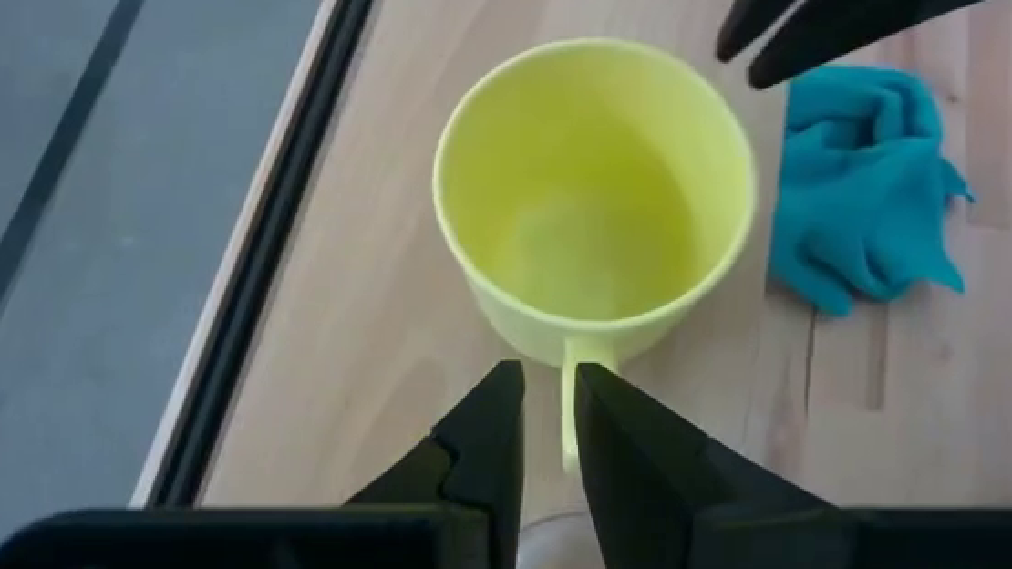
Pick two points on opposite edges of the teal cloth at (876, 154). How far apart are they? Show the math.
Real size ≈ 14.5 cm
Edge pixels: (865, 295), (883, 69)
Size in the image = √((883 - 865)² + (295 - 69)²) = 227 px
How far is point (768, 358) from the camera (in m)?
0.369
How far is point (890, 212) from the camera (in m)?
0.360
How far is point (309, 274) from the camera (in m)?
0.253
